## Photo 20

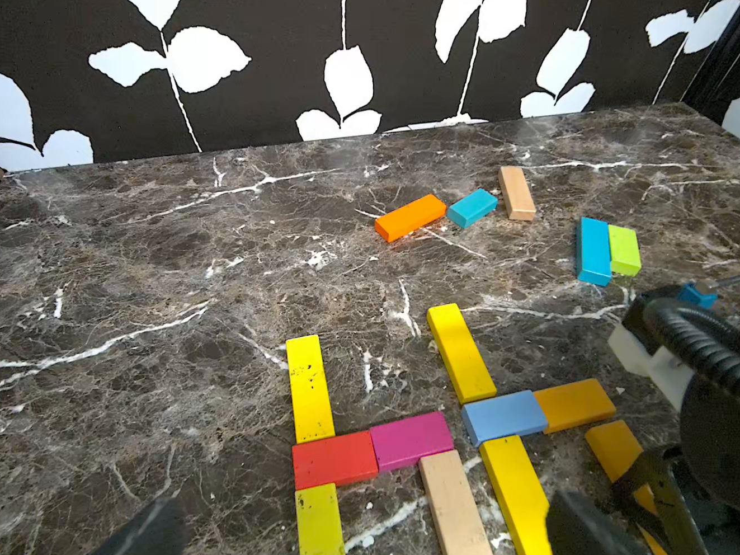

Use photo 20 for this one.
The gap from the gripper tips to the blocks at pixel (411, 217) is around 0.39 meters.
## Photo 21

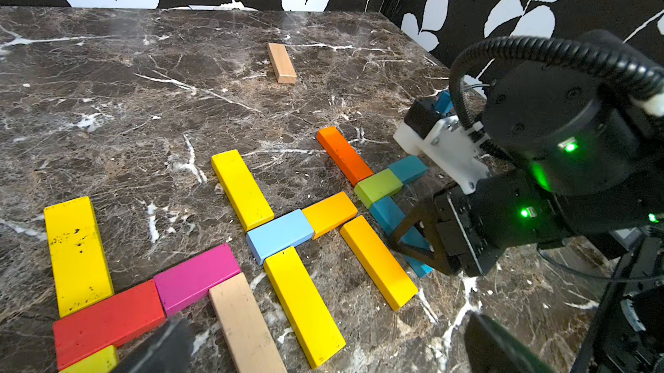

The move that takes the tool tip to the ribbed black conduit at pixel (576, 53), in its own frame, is 0.11 meters to the right, 0.07 meters up and 0.07 meters forward.
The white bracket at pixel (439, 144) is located 0.20 meters from the end effector's fingertips.
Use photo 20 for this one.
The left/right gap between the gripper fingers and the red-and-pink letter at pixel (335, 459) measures 0.02 meters to the left.
